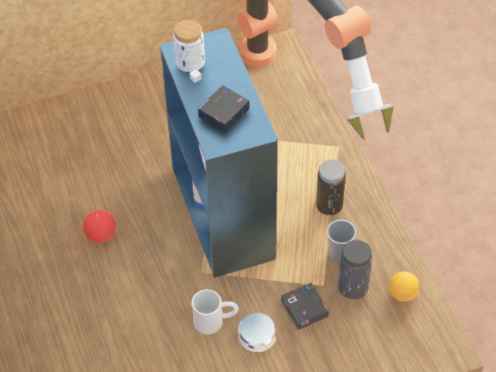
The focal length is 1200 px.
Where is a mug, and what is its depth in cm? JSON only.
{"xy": [209, 311], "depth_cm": 272.2}
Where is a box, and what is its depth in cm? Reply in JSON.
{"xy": [223, 108], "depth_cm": 246.4}
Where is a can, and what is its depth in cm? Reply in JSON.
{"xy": [257, 332], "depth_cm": 265.3}
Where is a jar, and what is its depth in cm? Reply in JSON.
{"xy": [330, 187], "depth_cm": 278.6}
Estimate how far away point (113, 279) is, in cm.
278.2
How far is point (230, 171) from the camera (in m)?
2.478
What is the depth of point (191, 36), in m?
2.482
